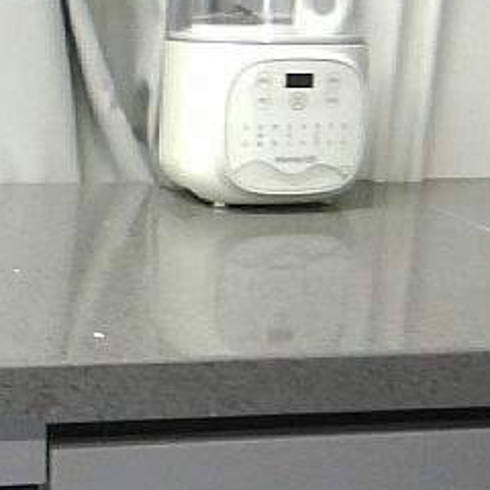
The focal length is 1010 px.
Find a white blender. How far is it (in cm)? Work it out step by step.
Location: (264, 52)
Edge pixels: (164, 57), (364, 57)
Apparent size = 364 - 164 = 200 px
Real size ≈ 20.4 cm
Distance = focal length · real size / apparent size = 1010 · 20.4 / 200 = 103.0 cm
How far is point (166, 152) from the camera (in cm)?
111.1
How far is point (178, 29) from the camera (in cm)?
115.7
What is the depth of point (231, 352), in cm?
63.2
